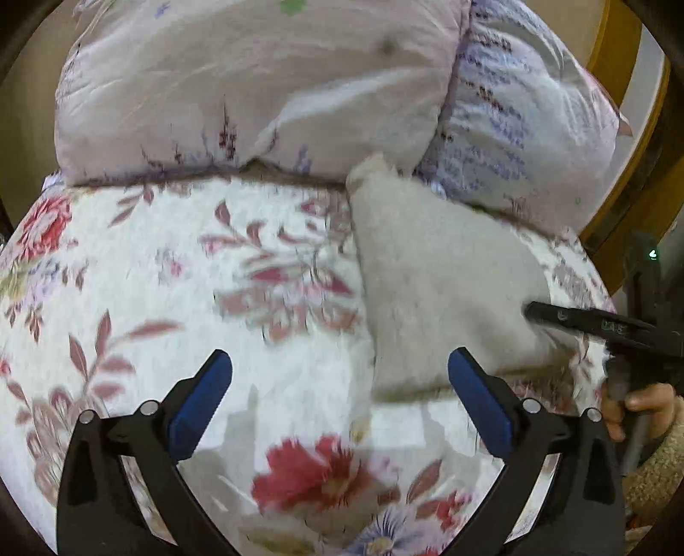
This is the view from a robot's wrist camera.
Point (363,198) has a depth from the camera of 19.4 cm.
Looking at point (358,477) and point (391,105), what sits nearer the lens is point (358,477).
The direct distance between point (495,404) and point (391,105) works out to 23.8 cm.
